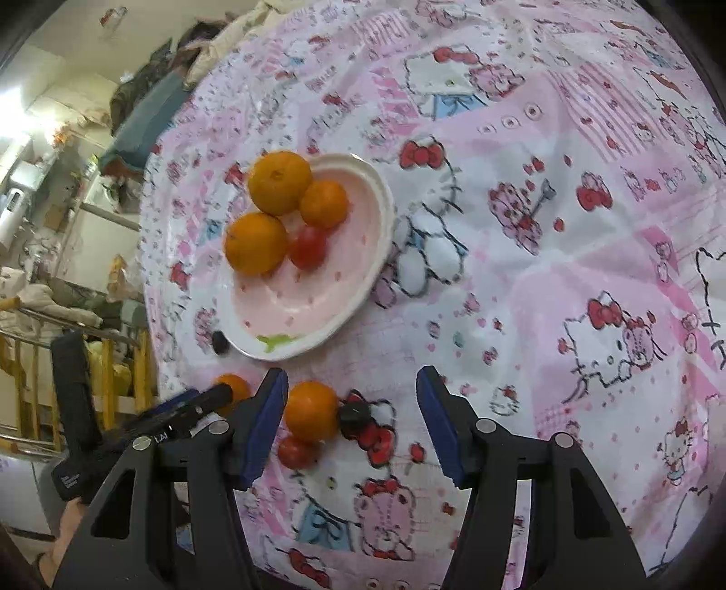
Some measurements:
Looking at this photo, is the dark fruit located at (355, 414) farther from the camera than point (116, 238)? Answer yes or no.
no

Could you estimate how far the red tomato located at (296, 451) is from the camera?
Its depth is about 180 mm.

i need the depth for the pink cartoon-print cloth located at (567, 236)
I'd estimate 139 mm.

